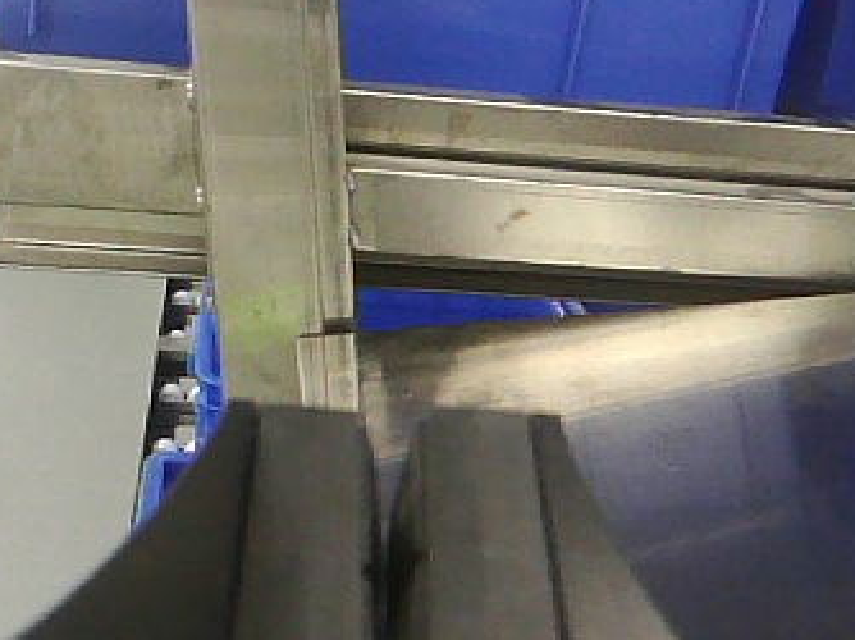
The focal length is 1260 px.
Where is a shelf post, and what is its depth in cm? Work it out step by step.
Position in the image: (257, 19)
Opposite edges: (191, 38), (339, 29)
Size in the image = √((339 - 191)² + (38 - 29)²) = 148 px
Actual size ≈ 6.1 cm
Depth = focal length × actual size / size in the image = 1260 × 6.1 / 148 = 51.9 cm
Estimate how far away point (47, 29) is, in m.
0.635
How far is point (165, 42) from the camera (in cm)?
63.6
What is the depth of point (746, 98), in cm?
69.5
